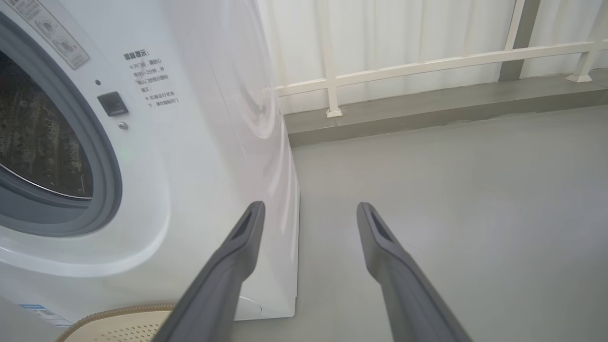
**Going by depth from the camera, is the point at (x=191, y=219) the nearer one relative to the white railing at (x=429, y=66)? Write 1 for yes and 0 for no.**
1

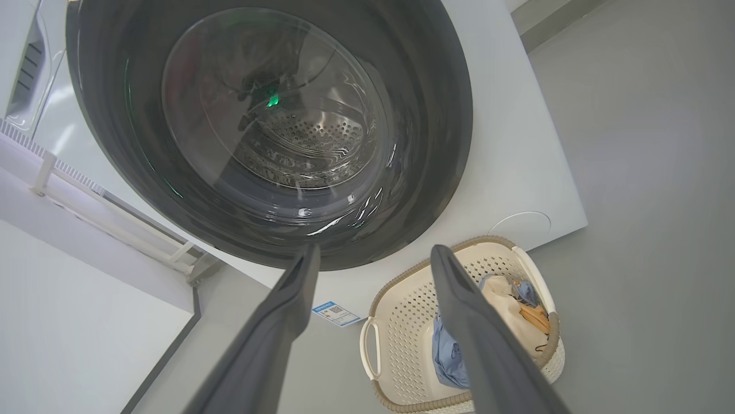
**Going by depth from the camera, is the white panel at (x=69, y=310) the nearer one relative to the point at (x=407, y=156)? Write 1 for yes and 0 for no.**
0

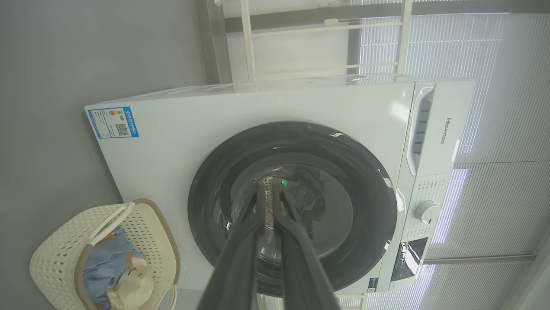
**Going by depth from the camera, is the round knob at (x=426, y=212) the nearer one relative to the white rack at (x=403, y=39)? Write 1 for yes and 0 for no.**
1

